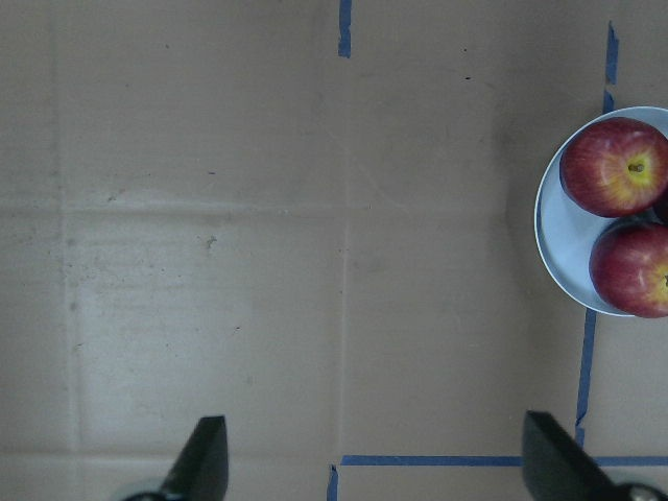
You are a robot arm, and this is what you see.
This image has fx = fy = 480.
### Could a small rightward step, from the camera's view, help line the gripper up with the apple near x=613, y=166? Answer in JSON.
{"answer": "yes"}

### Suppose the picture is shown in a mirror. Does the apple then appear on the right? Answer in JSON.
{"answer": "no"}

